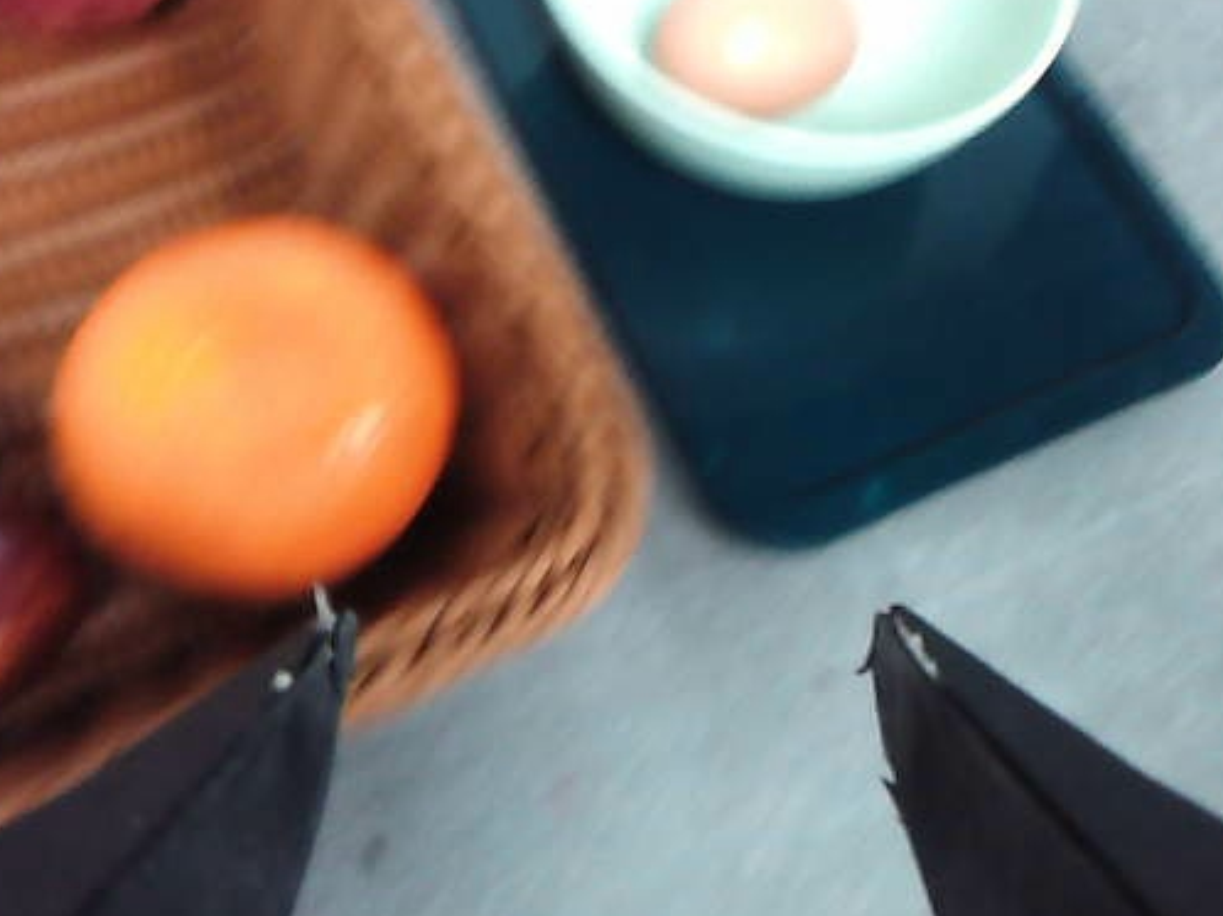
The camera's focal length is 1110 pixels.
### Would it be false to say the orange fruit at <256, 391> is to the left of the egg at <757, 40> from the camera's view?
no

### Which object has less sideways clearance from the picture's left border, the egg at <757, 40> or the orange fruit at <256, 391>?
the orange fruit

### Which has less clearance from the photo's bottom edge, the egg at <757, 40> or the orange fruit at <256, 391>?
the orange fruit

